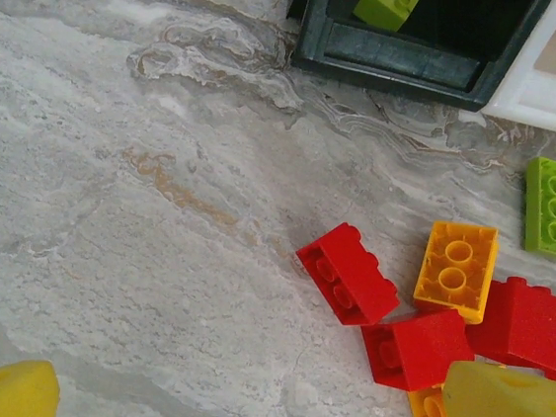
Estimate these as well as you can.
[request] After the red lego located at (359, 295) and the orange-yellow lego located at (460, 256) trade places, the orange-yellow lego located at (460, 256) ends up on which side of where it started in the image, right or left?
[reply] left
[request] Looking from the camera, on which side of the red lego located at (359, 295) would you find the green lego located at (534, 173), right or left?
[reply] right
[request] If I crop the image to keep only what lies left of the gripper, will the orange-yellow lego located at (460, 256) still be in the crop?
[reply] no
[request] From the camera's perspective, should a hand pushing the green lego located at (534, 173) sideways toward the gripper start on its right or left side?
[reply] right
